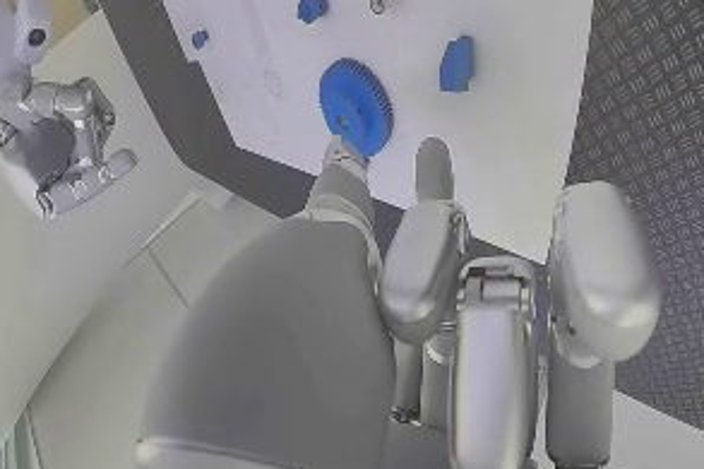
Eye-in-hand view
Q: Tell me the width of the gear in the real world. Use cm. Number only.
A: 5.9
